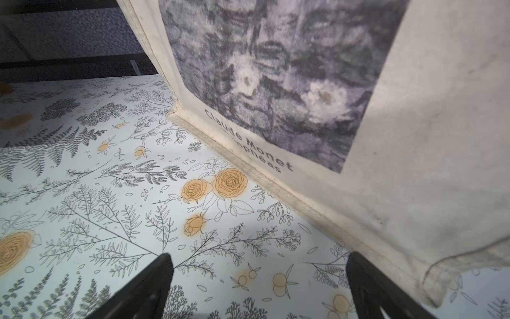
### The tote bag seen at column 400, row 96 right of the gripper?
Yes.

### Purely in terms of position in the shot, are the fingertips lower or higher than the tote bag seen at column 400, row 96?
Lower.

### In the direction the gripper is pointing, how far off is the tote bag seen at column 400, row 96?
0.4in.

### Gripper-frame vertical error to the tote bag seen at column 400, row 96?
3.1in up.

